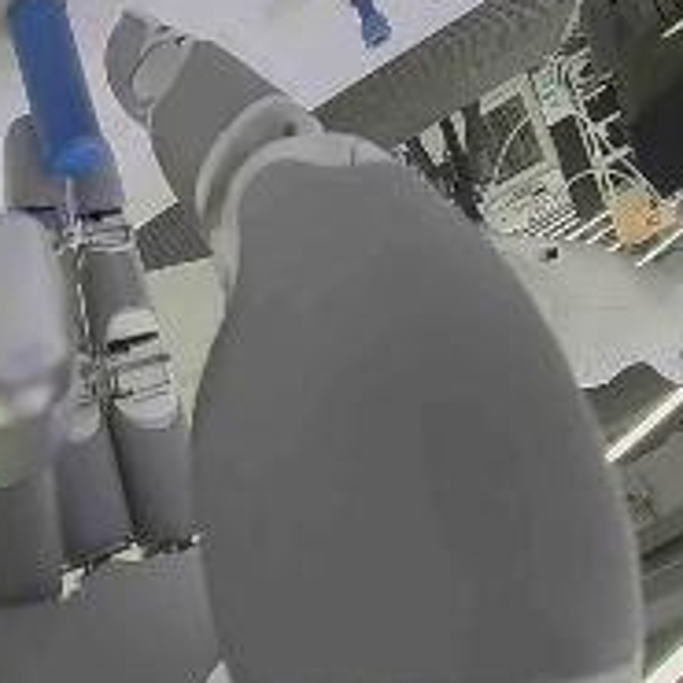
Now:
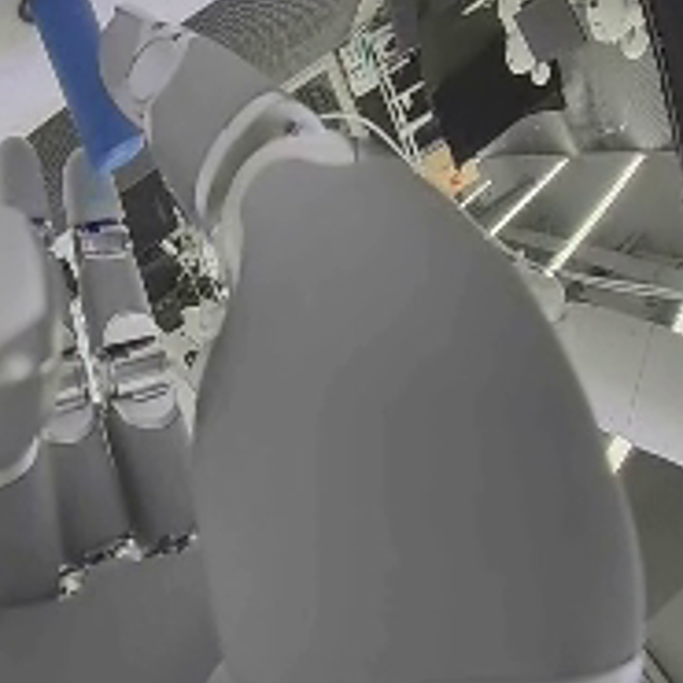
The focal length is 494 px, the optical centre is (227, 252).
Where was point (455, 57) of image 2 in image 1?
[654, 85]
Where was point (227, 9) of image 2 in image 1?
[492, 5]
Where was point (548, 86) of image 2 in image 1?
out of view
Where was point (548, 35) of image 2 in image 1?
out of view
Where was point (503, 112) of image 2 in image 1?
out of view
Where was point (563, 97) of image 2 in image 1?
out of view
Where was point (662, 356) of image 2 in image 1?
out of view
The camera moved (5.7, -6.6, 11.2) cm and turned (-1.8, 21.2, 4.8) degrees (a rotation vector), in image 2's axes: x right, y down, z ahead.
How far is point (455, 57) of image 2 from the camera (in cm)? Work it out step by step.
Match in image 1: (654, 85)
Lens distortion: too large to triangulate
Depth ≈ 319.9 cm
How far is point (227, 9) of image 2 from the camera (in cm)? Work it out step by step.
Match in image 1: (492, 5)
Lens distortion: too large to triangulate
Depth ≈ 25.3 cm
